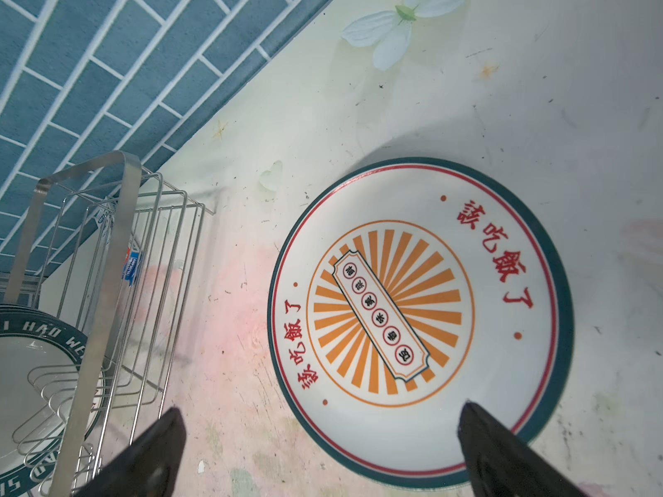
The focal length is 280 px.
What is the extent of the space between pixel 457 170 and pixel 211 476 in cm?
32.8

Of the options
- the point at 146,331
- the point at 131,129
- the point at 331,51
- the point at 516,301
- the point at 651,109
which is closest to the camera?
the point at 516,301

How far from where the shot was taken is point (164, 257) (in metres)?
0.39

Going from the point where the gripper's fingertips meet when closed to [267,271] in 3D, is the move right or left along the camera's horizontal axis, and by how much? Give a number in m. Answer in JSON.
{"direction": "left", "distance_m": 0.059}

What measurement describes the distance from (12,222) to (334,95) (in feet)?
2.12

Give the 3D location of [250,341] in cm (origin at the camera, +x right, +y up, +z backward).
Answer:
(-8.2, -8.7, -27.3)

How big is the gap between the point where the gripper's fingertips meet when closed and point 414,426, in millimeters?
92

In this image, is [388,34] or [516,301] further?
[388,34]

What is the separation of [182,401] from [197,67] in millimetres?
394

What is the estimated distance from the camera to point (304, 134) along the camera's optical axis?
298 millimetres

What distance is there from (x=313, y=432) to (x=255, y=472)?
0.364 ft

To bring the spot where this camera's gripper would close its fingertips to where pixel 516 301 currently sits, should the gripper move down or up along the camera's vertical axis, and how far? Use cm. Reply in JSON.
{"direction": "up", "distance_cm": 2.9}

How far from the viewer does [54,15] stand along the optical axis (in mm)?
289

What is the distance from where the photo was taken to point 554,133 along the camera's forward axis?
0.19 metres

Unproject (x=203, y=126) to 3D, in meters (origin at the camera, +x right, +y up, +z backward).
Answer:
(-0.186, 0.165, -0.405)

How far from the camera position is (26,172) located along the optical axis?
0.43 meters

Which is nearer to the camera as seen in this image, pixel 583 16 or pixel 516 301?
pixel 516 301

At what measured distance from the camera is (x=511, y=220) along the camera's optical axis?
0.15m

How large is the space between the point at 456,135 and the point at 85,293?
2.087 ft

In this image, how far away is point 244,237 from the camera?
310 millimetres

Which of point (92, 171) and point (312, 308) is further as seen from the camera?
point (92, 171)

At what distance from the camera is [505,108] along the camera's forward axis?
0.674 ft

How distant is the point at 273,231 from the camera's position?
0.29 metres

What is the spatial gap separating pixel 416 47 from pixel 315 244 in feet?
0.61

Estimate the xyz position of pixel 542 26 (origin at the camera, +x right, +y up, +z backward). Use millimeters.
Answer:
(144, 143, -206)

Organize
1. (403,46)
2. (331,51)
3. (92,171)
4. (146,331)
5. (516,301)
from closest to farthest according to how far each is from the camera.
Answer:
(516,301), (403,46), (331,51), (146,331), (92,171)

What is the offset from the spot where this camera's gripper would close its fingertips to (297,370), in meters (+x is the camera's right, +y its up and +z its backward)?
(-0.019, -0.028, -0.105)
